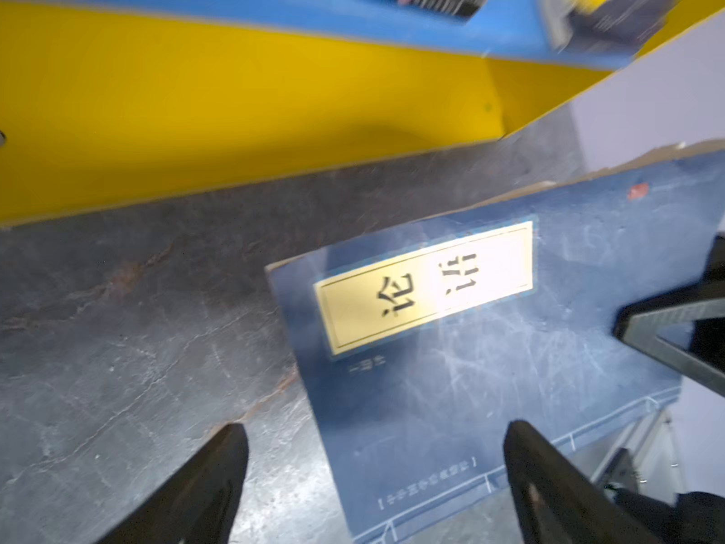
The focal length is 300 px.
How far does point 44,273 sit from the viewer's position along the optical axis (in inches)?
6.20

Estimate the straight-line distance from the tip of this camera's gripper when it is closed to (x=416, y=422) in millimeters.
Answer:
39

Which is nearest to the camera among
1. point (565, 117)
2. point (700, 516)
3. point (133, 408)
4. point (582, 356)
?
point (582, 356)

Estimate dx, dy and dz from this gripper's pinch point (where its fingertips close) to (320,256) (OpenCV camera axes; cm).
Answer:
(-1.6, -5.4, 0.8)

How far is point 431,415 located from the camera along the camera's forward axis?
128 millimetres

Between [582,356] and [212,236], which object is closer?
[582,356]

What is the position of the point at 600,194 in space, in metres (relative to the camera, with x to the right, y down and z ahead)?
(0.098, -0.030, 0.123)

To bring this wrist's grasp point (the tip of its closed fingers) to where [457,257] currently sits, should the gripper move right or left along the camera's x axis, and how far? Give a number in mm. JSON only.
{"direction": "right", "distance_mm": 34}

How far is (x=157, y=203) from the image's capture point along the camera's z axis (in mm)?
188

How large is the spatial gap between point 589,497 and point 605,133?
2.229ft

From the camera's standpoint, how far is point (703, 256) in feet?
0.438

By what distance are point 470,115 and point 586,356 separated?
1.021 ft

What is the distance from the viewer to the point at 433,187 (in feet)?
1.069

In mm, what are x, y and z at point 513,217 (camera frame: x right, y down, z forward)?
(59, -20, 117)

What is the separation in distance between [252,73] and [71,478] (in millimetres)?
249

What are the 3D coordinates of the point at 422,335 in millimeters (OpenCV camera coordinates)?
(23, 23, 119)

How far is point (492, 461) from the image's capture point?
0.140 metres

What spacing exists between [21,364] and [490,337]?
0.713ft

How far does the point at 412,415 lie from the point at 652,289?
0.120 metres

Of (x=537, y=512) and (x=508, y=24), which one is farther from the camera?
(x=508, y=24)

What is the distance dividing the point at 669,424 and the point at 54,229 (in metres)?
0.904

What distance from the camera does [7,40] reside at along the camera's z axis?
156 mm

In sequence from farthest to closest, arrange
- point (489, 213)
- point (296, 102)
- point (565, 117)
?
point (565, 117), point (296, 102), point (489, 213)

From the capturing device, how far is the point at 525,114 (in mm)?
363

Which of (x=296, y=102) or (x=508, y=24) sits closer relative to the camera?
(x=508, y=24)

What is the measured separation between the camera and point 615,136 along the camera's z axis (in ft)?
1.749

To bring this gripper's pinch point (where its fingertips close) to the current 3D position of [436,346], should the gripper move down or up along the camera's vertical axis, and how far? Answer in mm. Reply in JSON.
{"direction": "up", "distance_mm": 22}
